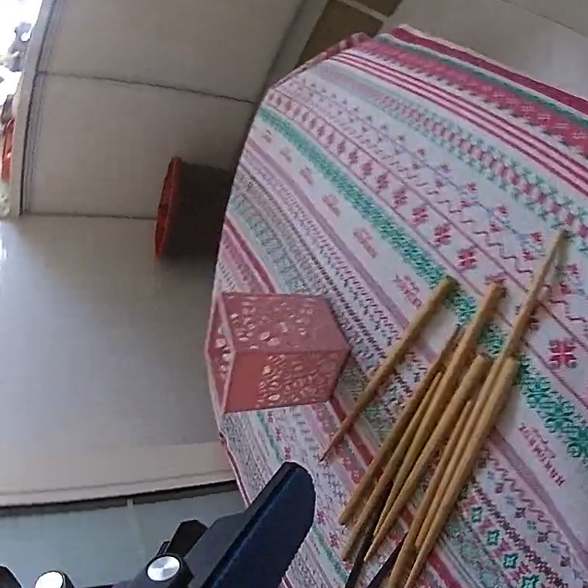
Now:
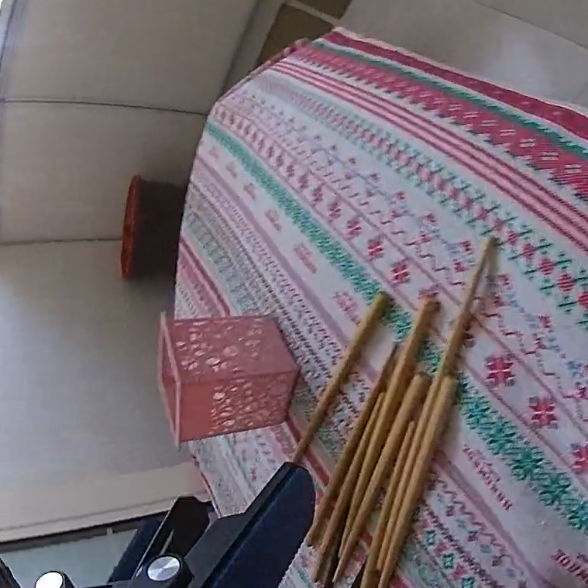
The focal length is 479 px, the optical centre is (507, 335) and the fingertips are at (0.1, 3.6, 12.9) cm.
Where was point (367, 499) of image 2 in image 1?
[413, 476]
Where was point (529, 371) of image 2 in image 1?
out of view
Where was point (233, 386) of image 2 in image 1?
[283, 361]
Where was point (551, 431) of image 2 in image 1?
out of view
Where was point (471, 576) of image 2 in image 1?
[514, 552]
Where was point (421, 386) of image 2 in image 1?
[482, 367]
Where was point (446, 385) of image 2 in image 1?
[508, 366]
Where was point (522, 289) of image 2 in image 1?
out of view
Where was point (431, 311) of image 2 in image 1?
[498, 297]
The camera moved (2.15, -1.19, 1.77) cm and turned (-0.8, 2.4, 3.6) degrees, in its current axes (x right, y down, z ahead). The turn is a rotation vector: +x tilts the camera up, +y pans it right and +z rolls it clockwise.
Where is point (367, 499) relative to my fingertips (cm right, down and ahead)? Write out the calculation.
Match in image 1: (413, 476)
Lens distortion: too large to triangulate
Depth by eye ≈ 29.9 cm
Right of the camera ≈ -9.4 cm
Down from the camera ≈ 11.0 cm
From the fingertips = (right, down, depth) - fingertips = (-9.4, 11.0, 29.9) - (0.1, 3.6, 12.9) = (-9.5, 7.4, 17.0) cm
Would the fingertips close on that exact spot? no
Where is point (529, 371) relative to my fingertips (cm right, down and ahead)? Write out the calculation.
Match in image 1: out of view, so can't triangulate
Depth by eye ≈ 21.2 cm
Right of the camera = (x - centre x) · depth / focal length = (529 - 507) · 21.2 / 479 = 1.0 cm
Down from the camera = (y - centre y) · depth / focal length = (371 - 335) · 21.2 / 479 = 1.6 cm
From the fingertips = (right, down, depth) - fingertips = (1.0, 1.6, 21.2) - (0.1, 3.6, 12.9) = (0.9, -2.0, 8.3) cm
Would the fingertips close on that exact spot? no
